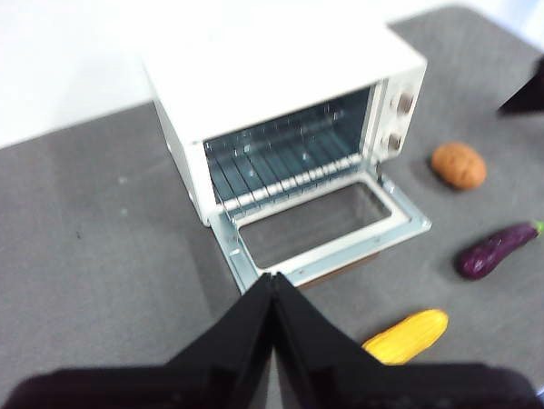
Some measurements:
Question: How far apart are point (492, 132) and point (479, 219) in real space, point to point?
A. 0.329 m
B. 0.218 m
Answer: B.

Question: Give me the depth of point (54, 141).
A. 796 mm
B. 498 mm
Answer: A.

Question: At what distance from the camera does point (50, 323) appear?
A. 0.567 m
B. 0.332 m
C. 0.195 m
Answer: A.

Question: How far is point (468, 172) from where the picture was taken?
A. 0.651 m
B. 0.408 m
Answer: A.

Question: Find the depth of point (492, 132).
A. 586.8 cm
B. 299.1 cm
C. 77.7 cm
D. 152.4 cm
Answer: C.

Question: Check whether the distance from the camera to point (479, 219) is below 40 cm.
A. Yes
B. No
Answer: B.

